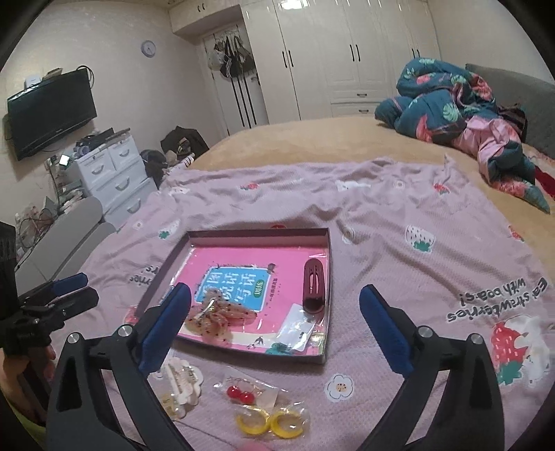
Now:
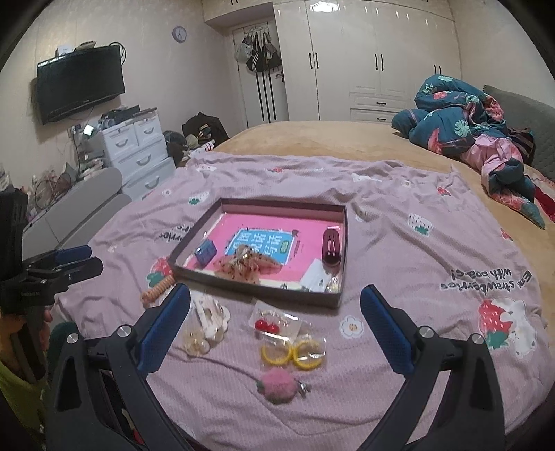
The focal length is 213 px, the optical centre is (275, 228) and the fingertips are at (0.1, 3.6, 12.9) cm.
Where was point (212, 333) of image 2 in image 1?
[184, 400]
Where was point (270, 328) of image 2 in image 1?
[244, 397]
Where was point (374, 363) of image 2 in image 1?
[364, 428]
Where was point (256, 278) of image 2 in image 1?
[228, 332]
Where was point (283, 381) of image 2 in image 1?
out of view
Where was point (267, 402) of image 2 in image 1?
out of view
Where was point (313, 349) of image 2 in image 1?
[293, 418]
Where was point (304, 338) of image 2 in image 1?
[281, 410]
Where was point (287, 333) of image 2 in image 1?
[263, 402]
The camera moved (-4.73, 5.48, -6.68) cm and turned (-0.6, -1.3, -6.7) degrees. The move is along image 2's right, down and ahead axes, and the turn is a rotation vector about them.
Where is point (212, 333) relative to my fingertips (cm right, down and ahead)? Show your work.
In image 1: (184, 400)
Lens distortion: too large to triangulate
Estimated depth ~ 24.5 cm
Right of the camera ~ -8.3 cm
Down from the camera ~ 13.8 cm
From the fingertips = (right, down, depth) - fingertips = (-8.3, 13.8, 24.5) - (0.1, 3.6, 12.9) = (-8.4, 10.2, 11.6) cm
Is that point where the fingertips would close? no
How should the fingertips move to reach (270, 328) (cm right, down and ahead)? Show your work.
In image 1: (244, 397)
Lens distortion: too large to triangulate
Estimated depth ~ 25.0 cm
Right of the camera ~ -0.6 cm
Down from the camera ~ 12.7 cm
From the fingertips = (right, down, depth) - fingertips = (-0.6, 12.7, 25.0) - (0.1, 3.6, 12.9) = (-0.7, 9.1, 12.1) cm
Is that point where the fingertips would close? no
